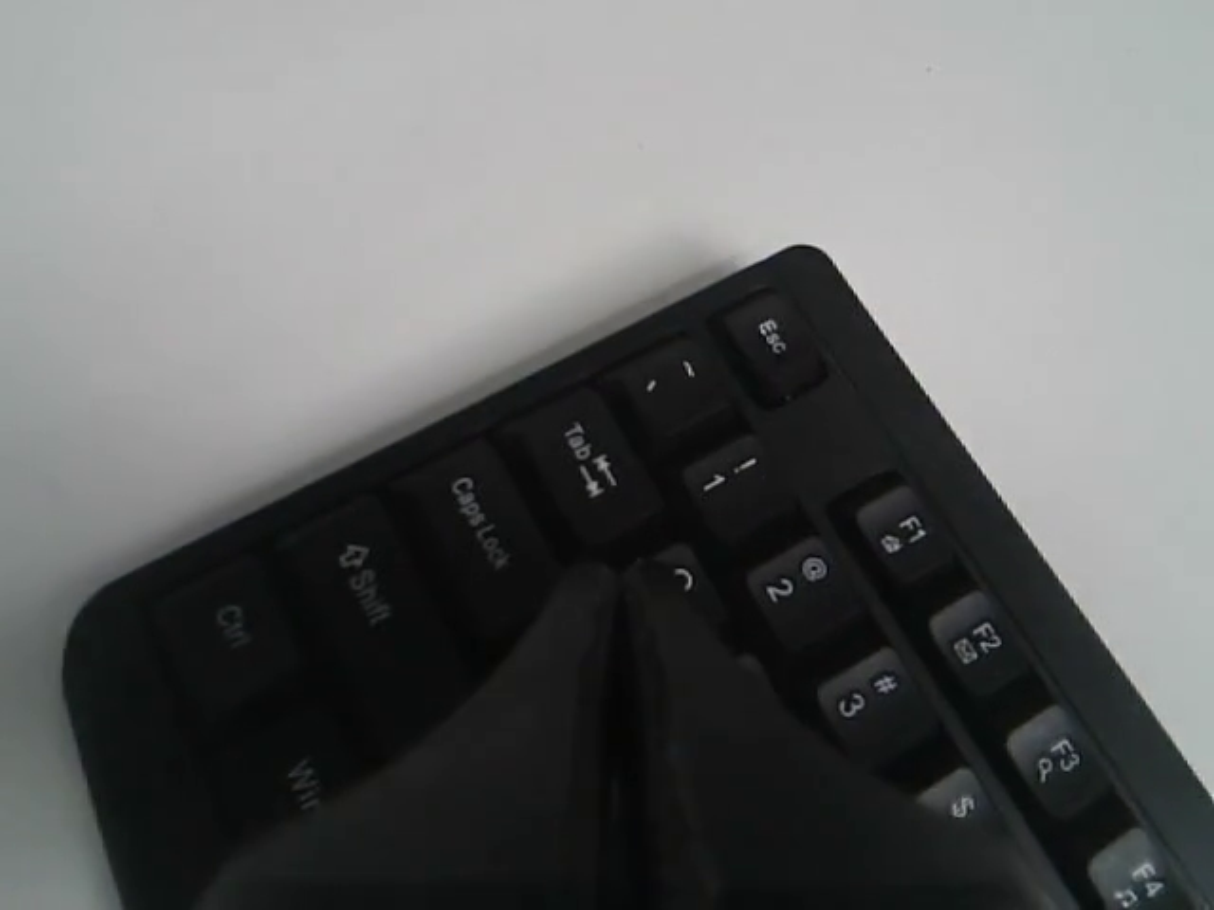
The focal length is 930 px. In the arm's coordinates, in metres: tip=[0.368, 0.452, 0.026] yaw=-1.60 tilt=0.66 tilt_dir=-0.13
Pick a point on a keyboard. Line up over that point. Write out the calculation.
Keyboard: at (744, 440)
Where the gripper would land: (592, 686)
Gap right in the image ≈ 0.022 m
Gap up in the image ≈ 0.038 m
Image right, in the arm's axes = (cos(yaw), sin(yaw)) = (cos(-1.60), sin(-1.60)) = (-0.029, -1.000)
Image up, in the arm's axes = (-sin(yaw), cos(yaw)) = (1.000, -0.029)
Move = gap right × image right + gap up × image up = 0.022 × (-0.029, -1.000) + 0.038 × (1.000, -0.029) = (0.037, -0.023) m
Target = tip + move = (0.368, 0.452) + (0.037, -0.023) = (0.405, 0.429) m
Length of the move = √(0.037² + (-0.023)²) = 0.044 m
Lined up before moving (within 0.02 m)? 0.044 ≥ 0.02, so no
